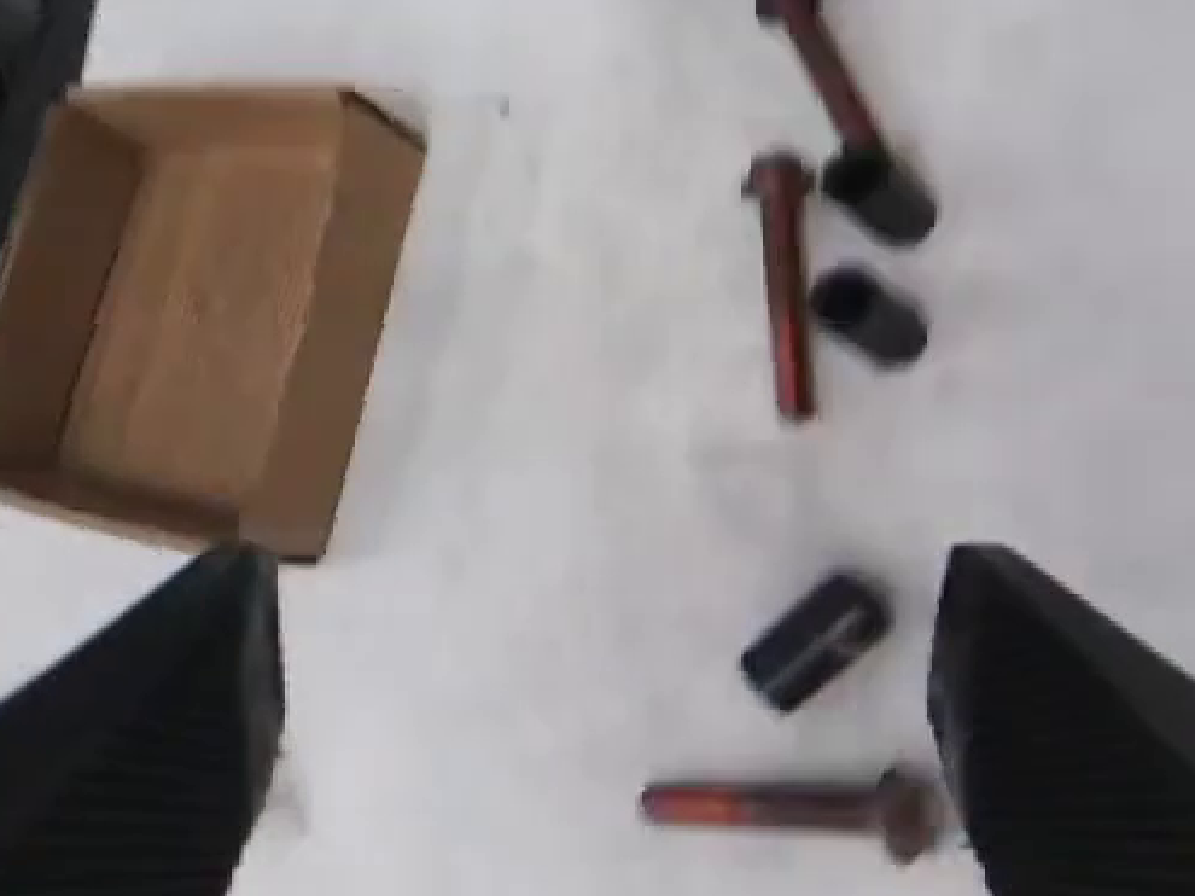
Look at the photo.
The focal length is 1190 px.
real length of the loose sleeve:
3.8cm.
range to the loose sleeve:
27.2cm.
the loose sleeve measured width:
1.7cm.
camera depth of the box:
44.1cm.
the bolt z-depth:
27.5cm.
